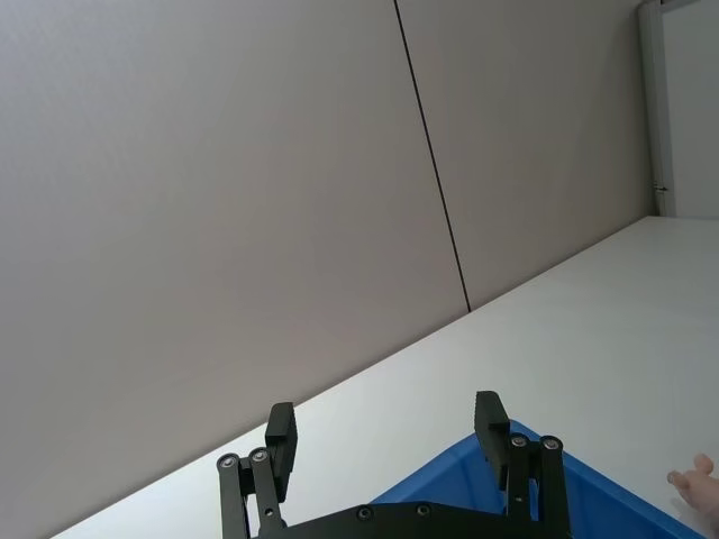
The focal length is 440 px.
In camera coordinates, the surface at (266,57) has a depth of 48cm.
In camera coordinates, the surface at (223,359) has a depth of 49cm.
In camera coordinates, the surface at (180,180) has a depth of 46cm.
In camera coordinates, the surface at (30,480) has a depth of 42cm.
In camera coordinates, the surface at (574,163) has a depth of 69cm.
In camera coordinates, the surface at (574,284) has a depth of 63cm.
